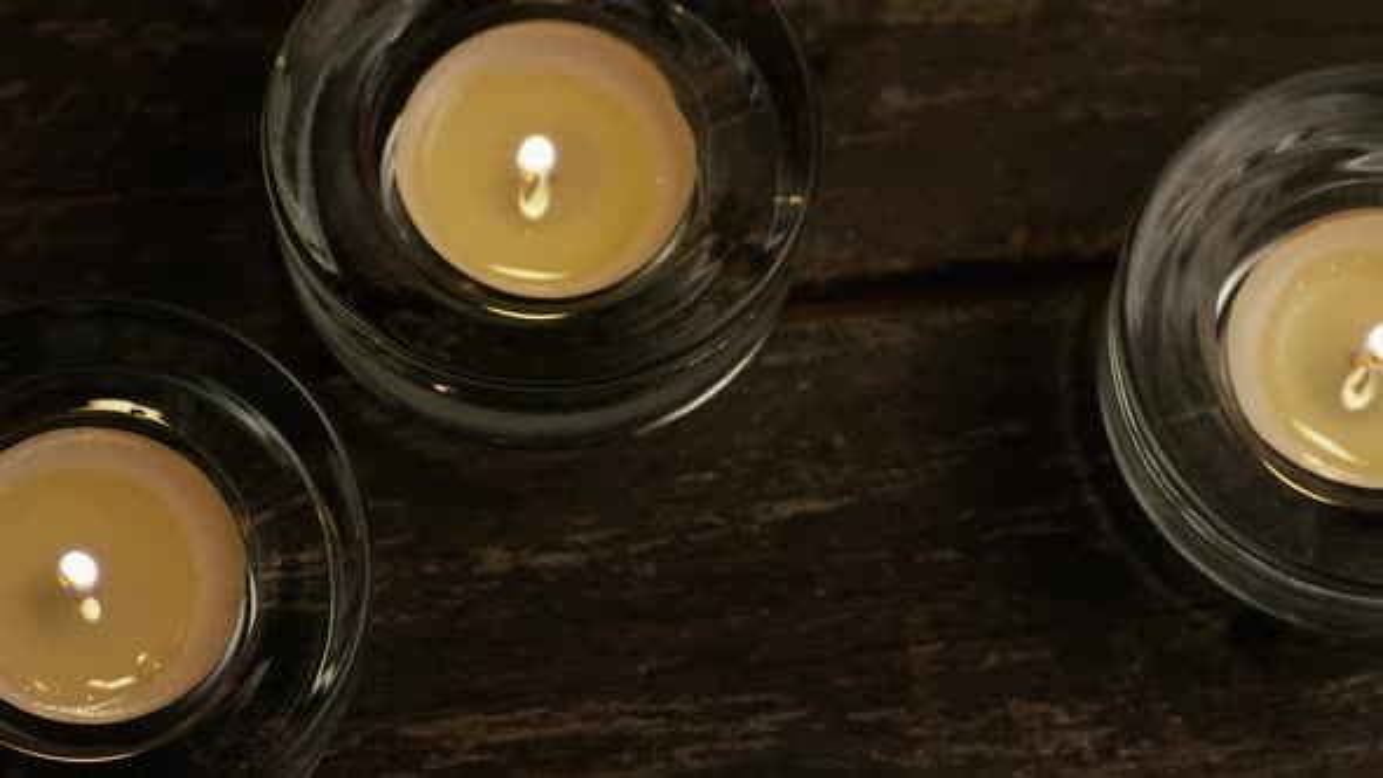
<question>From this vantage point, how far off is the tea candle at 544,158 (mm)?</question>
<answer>That's 339 mm.</answer>
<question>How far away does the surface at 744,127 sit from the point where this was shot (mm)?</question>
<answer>338 mm or so.</answer>
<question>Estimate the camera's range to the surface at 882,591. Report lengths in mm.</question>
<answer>Roughly 338 mm.</answer>
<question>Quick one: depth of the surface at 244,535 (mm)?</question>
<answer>The camera is 326 mm from the surface at 244,535.</answer>
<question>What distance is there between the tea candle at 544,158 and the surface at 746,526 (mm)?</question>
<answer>About 53 mm, straight-line.</answer>
